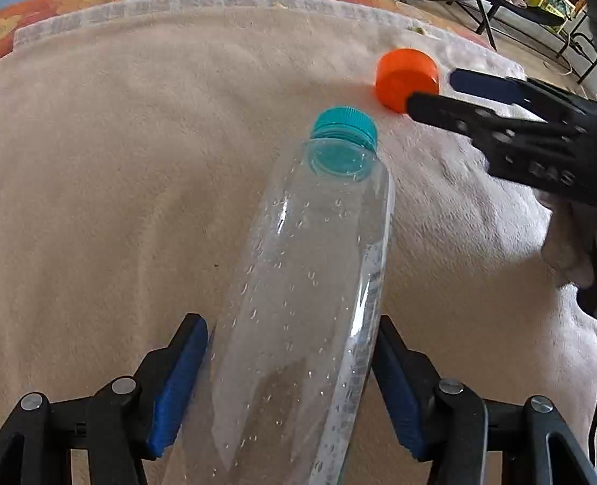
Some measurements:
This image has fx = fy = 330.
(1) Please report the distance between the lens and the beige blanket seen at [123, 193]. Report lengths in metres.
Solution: 0.144 m
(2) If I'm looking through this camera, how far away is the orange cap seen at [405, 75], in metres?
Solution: 0.190 m
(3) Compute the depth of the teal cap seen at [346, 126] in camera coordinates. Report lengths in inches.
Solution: 5.5 in
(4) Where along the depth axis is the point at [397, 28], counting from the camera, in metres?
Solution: 0.283 m
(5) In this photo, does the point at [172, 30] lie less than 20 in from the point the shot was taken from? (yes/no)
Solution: yes
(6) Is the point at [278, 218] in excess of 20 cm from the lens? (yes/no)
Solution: no
